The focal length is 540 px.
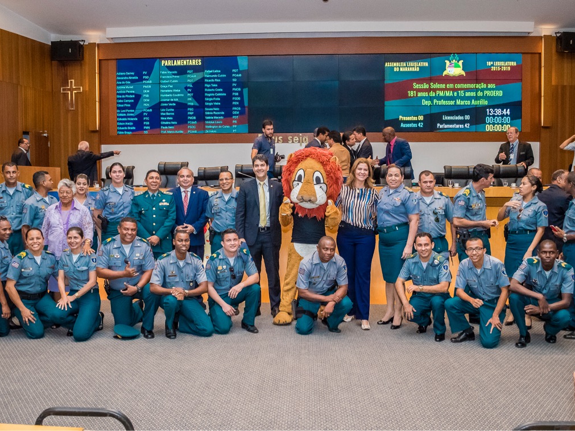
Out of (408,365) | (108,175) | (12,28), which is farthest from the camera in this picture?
(12,28)

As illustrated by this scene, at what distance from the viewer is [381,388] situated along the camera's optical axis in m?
3.28

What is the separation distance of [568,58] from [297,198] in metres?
8.14

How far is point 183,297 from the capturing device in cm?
457

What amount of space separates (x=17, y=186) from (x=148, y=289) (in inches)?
89.7

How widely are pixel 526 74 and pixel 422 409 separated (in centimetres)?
885

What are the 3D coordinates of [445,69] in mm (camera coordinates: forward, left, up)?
(9967, -2924, 2709)

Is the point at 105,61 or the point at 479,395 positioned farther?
the point at 105,61

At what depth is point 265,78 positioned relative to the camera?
1005 cm

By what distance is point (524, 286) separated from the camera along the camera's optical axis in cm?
445

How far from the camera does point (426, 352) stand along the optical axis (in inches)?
160

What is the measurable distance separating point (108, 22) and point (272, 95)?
3313 mm

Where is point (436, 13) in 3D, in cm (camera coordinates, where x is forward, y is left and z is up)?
(952, -263, 356)

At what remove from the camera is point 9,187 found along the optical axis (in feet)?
19.0

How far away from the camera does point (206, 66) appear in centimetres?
1014

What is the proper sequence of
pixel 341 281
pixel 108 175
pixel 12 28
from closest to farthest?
pixel 341 281 < pixel 108 175 < pixel 12 28

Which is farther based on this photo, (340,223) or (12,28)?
(12,28)

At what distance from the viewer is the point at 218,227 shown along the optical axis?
539 centimetres

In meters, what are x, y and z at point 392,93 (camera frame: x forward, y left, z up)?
(9.97, -1.95, 2.26)

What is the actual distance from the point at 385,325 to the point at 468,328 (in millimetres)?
805

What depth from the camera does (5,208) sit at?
5724 mm

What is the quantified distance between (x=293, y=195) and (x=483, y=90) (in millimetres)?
6695

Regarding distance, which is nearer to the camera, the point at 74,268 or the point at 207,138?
the point at 74,268
